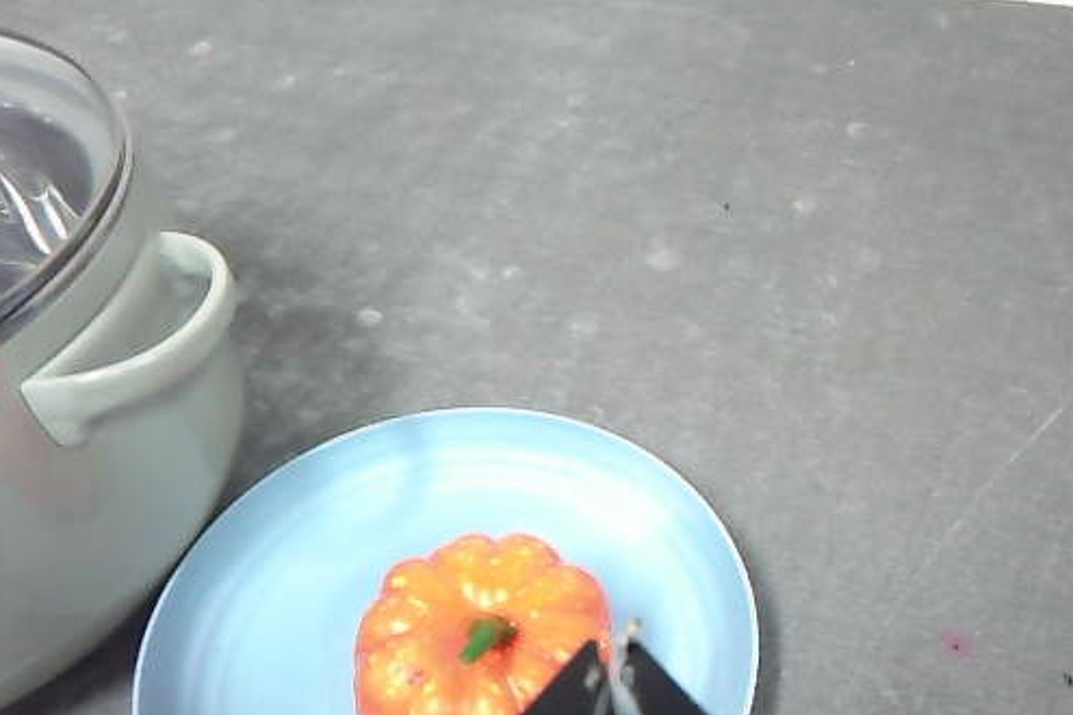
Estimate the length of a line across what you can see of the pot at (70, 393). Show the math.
Real size ≈ 20.4 cm
Edges: (72, 61), (72, 659)
Size in the image = 659 - 61 = 598 px
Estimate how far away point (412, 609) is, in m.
0.284
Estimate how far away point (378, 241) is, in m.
0.495
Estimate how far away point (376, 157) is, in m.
0.545
